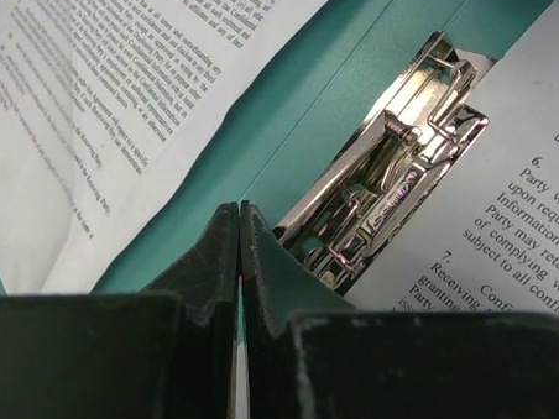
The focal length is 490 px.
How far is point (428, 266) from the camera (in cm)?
13.7
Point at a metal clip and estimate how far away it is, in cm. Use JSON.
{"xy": [421, 127], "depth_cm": 14.9}
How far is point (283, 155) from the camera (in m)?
0.171
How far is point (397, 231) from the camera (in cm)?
14.4
